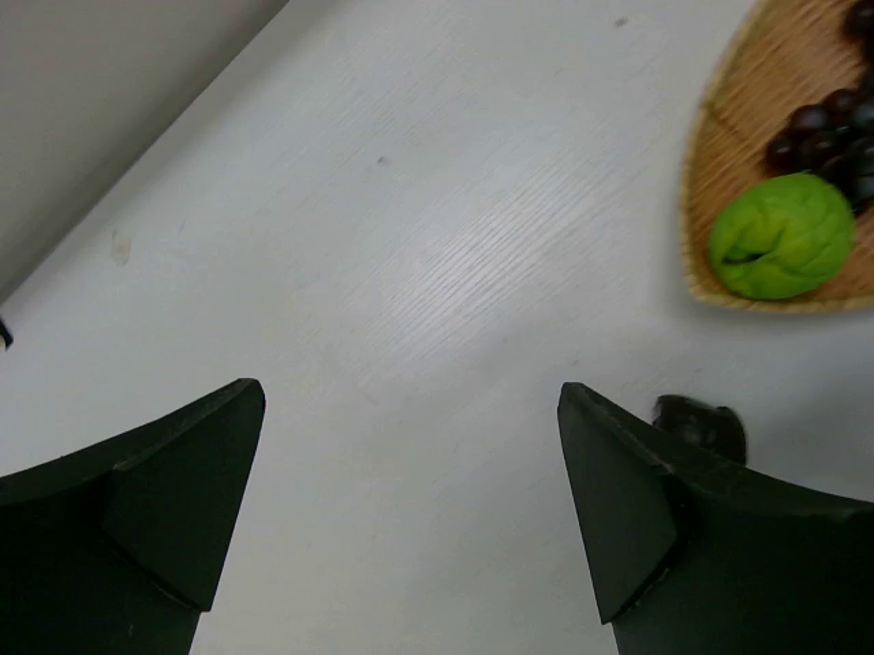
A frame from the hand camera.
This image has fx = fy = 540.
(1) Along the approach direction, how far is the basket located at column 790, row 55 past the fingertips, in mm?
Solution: 284 mm forward.
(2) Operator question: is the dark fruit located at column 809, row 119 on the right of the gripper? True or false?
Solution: true
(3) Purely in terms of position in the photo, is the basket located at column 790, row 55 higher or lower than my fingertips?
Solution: The basket located at column 790, row 55 is higher in the photo.
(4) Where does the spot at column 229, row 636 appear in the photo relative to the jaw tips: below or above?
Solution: In the photo, the spot at column 229, row 636 is below the jaw tips.
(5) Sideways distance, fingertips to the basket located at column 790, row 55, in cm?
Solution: From here, 24.3 cm right.
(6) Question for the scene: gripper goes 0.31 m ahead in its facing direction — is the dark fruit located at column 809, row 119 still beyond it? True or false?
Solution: false
